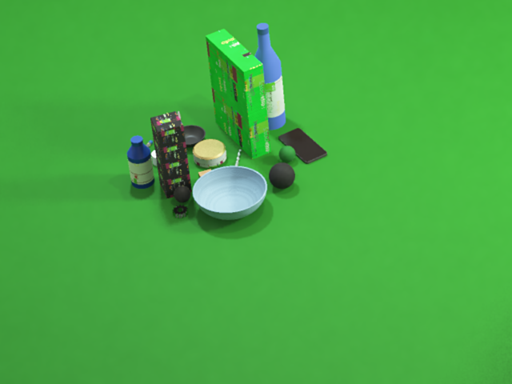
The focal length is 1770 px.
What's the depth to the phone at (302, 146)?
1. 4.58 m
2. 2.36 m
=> 1
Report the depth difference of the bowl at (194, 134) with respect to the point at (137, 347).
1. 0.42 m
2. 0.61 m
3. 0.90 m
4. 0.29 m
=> 2
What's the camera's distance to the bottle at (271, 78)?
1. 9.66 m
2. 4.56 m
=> 2
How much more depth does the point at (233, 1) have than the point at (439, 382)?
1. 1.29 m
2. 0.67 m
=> 1
